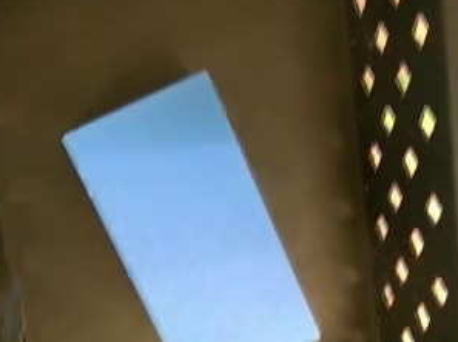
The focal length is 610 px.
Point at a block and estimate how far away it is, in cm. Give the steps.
Location: (190, 233)
Edge pixels: (127, 267), (262, 204)
Apparent size = √((262 - 127)² + (267 - 204)²) = 149 px
Physical size ≈ 3.9 cm
Distance = focal length × physical size / apparent size = 610 × 3.9 / 149 = 16.0 cm
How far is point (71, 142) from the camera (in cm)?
15.1
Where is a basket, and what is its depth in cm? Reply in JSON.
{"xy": [441, 219], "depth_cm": 16.2}
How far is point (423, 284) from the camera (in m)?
0.178
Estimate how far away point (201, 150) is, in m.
0.155
